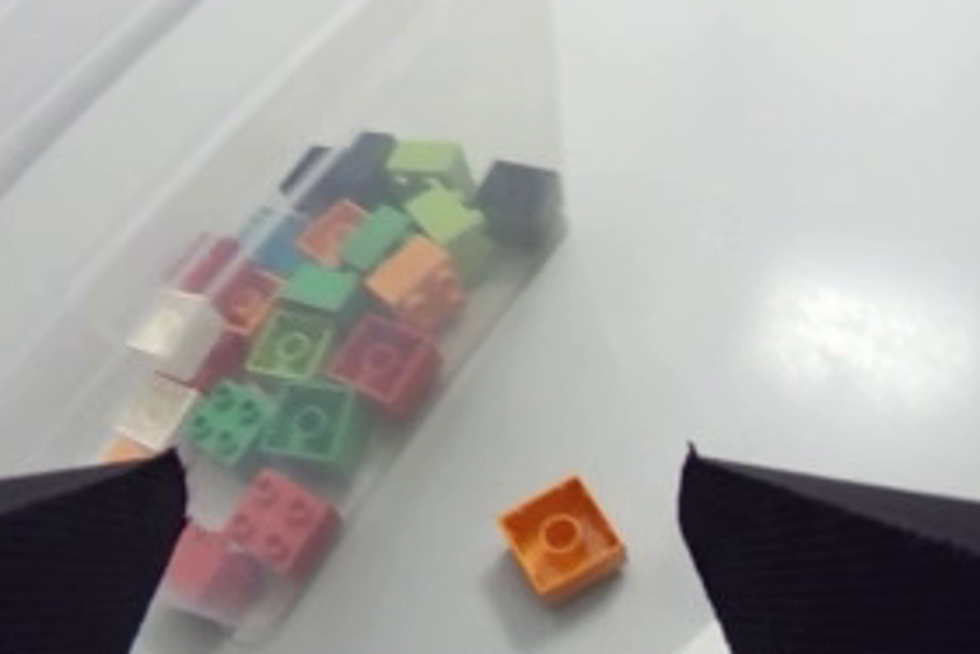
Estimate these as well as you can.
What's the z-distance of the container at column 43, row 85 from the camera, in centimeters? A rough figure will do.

I'd say 29 centimeters.

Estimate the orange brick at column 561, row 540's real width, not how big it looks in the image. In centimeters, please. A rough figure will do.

Probably around 4 centimeters.

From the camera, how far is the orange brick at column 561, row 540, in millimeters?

Depth: 253 millimeters.

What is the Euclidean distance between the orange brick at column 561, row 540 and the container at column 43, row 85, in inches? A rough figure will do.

The distance is about 10 inches.

